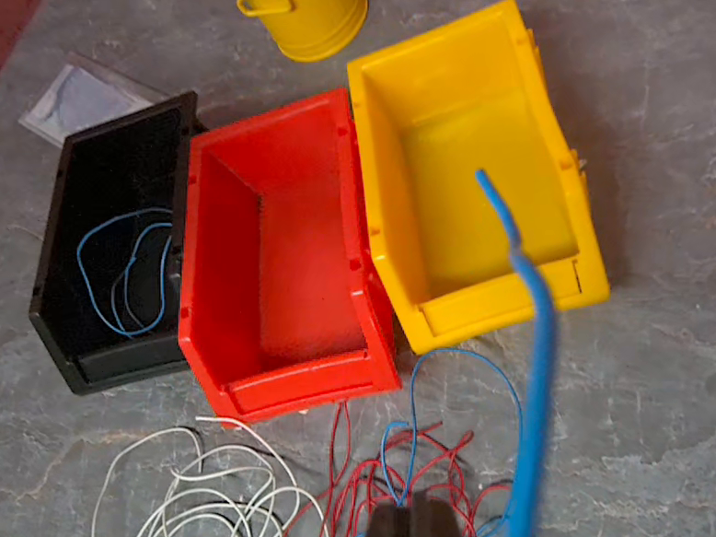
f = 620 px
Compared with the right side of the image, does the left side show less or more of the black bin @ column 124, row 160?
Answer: More
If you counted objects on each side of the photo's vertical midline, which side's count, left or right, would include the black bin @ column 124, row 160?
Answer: Left
